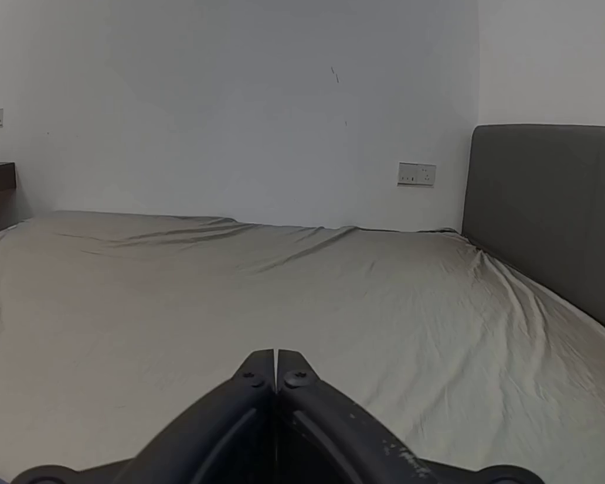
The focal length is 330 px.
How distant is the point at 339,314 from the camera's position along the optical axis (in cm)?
74.6

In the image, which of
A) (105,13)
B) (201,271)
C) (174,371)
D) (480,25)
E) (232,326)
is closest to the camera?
(174,371)

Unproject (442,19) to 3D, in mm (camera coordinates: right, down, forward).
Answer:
(651, -981, 1189)

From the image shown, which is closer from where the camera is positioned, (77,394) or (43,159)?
(77,394)

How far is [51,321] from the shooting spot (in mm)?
564

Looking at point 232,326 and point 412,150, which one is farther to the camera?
point 412,150

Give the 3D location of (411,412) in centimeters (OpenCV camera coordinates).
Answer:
(17.0, 26.5, 46.0)

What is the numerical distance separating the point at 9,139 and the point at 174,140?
3.264ft

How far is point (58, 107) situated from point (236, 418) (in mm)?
1744

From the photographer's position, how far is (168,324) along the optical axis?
2.110ft

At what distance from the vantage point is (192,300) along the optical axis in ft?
2.459

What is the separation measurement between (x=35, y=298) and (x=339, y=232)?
1094mm

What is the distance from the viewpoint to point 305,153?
135.4cm

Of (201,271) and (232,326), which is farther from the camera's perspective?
(201,271)

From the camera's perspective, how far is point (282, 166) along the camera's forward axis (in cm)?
136.5

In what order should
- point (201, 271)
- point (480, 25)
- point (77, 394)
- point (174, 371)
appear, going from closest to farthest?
point (77, 394)
point (174, 371)
point (201, 271)
point (480, 25)

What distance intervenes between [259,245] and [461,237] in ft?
2.982

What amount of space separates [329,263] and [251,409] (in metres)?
0.963

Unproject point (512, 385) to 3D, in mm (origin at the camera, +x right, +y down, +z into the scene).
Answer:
(379, 266, 497)

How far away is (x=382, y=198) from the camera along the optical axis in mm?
1429

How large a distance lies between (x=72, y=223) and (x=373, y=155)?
4.353 feet

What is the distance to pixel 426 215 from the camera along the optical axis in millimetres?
1462

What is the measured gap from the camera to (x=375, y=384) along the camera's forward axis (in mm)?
525
